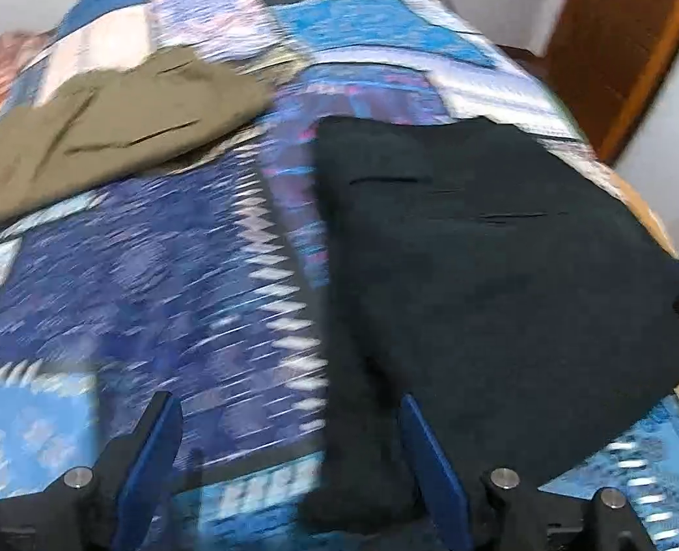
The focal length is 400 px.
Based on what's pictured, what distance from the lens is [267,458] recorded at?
14.2cm

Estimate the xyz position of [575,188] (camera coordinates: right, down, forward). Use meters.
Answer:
(0.144, -0.053, 0.207)

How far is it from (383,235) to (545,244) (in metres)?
0.08

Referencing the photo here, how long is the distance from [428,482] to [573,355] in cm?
8.4

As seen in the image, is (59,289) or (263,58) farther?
(263,58)

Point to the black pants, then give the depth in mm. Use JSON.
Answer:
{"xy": [475, 267], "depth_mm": 152}

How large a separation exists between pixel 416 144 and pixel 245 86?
199mm

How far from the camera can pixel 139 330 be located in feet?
0.65

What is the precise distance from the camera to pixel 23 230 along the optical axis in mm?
239

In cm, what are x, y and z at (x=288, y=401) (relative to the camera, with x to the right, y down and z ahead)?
(-2.0, 5.1, 15.5)

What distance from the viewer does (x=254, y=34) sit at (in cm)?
46.8

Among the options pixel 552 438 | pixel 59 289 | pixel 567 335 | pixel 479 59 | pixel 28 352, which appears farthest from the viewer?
pixel 479 59

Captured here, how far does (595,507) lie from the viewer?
6.1cm

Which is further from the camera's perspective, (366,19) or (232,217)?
(366,19)

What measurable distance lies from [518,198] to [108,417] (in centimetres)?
23.5

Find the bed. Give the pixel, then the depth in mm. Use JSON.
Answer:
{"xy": [131, 294], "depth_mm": 209}

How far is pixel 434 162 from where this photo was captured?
199 millimetres

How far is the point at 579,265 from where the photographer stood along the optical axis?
0.514ft

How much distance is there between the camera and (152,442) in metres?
0.08
